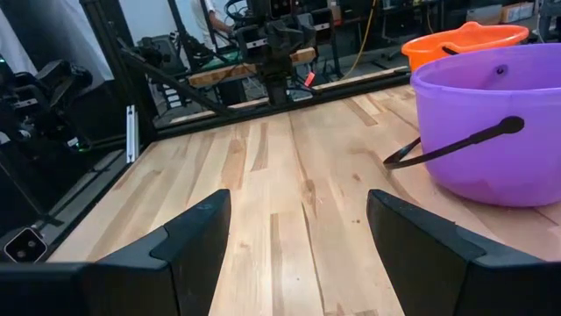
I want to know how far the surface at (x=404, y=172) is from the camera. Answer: 39 cm.
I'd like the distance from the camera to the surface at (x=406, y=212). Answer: 8 cm.
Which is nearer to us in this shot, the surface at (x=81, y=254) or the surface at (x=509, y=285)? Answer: The surface at (x=509, y=285).
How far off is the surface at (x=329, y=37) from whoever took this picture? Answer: 56 cm.
